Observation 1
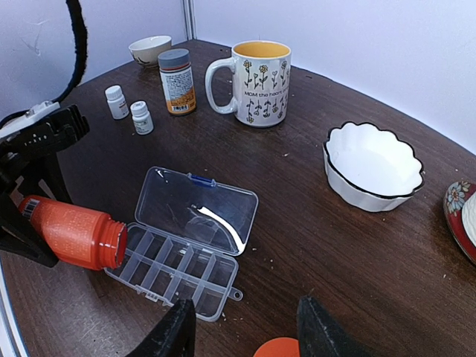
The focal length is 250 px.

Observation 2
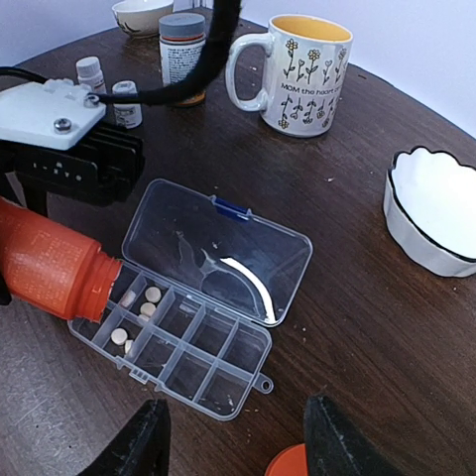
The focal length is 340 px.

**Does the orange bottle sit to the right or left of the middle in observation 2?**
left

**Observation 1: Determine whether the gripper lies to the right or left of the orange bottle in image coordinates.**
right

